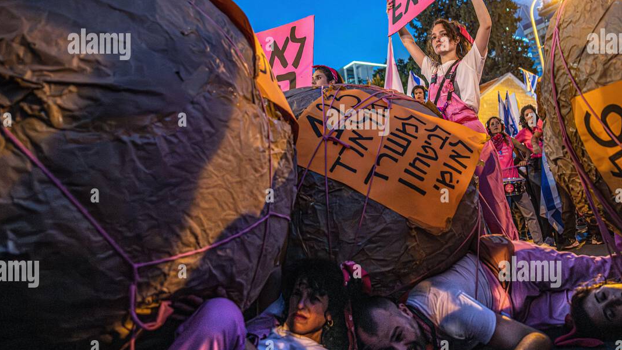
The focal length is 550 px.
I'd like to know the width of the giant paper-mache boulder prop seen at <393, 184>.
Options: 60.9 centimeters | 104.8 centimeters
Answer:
104.8 centimeters
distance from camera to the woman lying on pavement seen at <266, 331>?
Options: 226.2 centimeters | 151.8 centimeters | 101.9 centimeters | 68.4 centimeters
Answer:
226.2 centimeters
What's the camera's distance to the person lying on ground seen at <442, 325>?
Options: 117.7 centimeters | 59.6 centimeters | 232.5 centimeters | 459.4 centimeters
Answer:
232.5 centimeters
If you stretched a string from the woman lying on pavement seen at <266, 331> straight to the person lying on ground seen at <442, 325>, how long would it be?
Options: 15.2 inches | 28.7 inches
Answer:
28.7 inches
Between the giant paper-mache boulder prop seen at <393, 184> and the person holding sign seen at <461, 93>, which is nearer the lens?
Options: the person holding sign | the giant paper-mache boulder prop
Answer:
the giant paper-mache boulder prop
